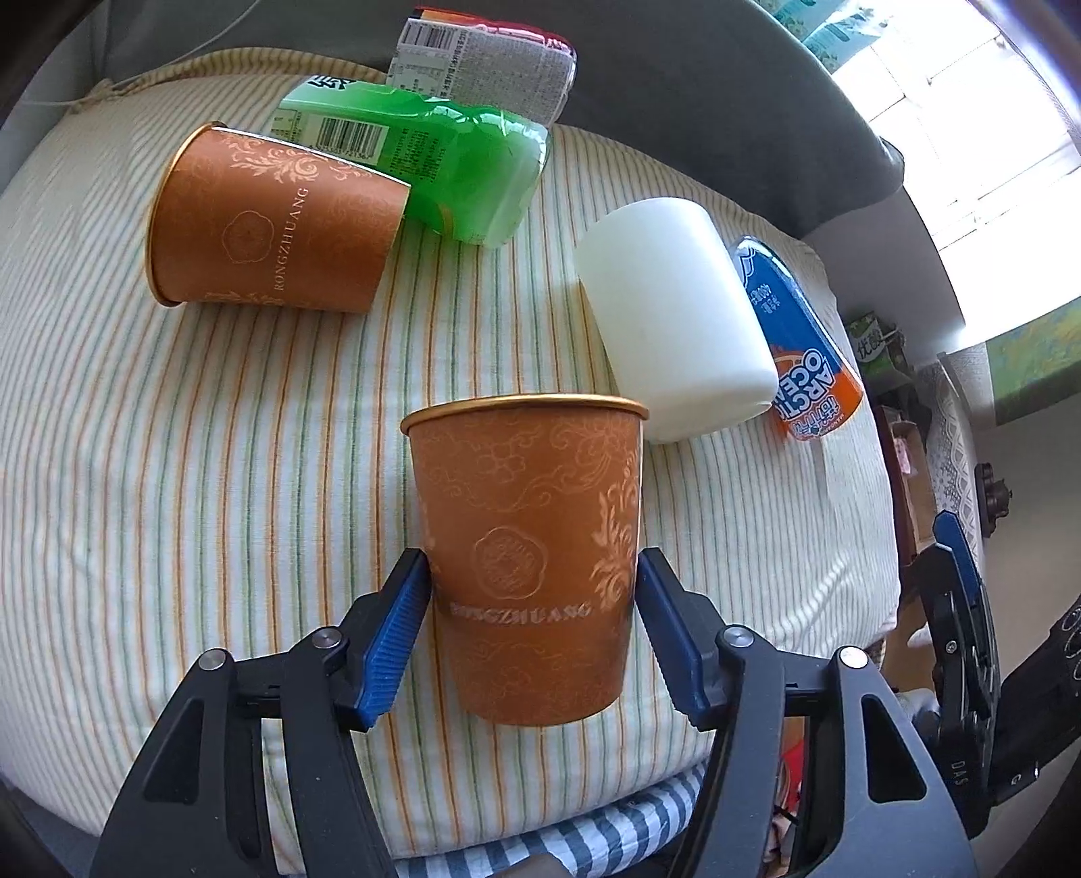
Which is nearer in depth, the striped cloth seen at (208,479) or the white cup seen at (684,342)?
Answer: striped cloth
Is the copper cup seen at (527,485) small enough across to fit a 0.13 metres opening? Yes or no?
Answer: yes
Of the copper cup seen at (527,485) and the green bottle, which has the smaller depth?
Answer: copper cup
